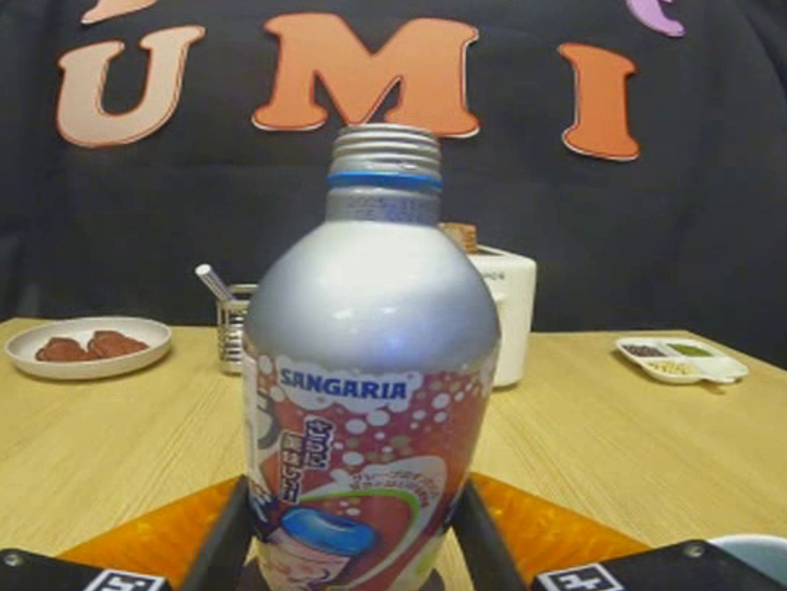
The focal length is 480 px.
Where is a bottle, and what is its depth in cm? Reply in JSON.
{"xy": [374, 327], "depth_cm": 9.6}
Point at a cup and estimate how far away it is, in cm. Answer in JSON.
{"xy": [230, 313], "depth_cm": 48.7}
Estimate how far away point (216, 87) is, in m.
0.663
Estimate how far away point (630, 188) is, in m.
0.651
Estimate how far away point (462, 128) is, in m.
0.653
